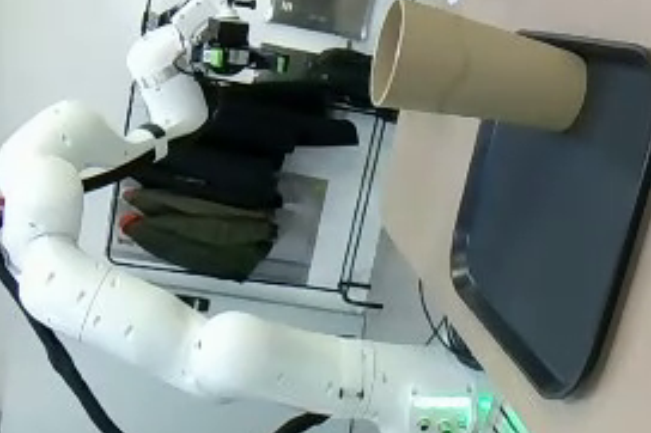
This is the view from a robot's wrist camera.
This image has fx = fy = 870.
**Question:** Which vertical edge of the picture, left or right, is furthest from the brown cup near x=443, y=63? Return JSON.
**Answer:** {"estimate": "left"}

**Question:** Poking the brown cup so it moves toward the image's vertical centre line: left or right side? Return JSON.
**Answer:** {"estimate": "right"}

